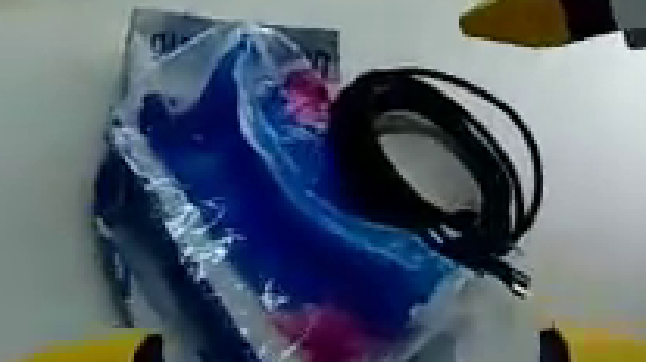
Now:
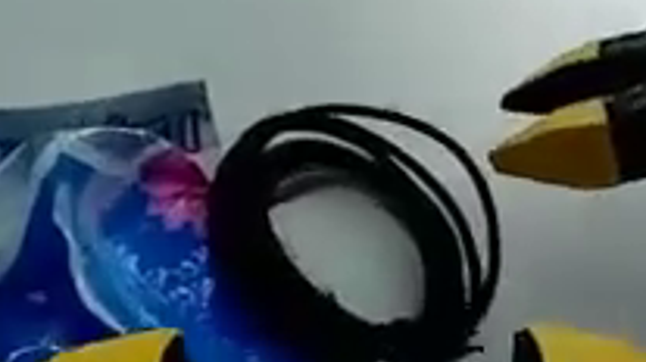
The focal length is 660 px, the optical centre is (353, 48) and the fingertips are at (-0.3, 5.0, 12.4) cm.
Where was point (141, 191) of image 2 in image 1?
[282, 95]
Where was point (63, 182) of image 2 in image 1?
[243, 54]
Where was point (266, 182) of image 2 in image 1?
[369, 115]
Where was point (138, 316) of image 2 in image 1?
[278, 154]
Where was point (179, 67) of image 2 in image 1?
[321, 20]
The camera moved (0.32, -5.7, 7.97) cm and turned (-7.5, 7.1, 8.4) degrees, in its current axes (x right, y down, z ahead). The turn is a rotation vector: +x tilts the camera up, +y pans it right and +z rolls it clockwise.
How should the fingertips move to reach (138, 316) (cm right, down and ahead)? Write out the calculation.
Same point in image 1: (278, 154)
Lens distortion: too large to triangulate
Depth by eye ~ 15.4 cm
Right of the camera ~ -5.6 cm
Down from the camera ~ 6.9 cm
From the fingertips = (right, down, depth) - fingertips = (-5.6, 6.9, 15.4) - (-0.3, 5.0, 12.4) = (-5.3, 1.9, 3.0) cm
Between the fingers? no
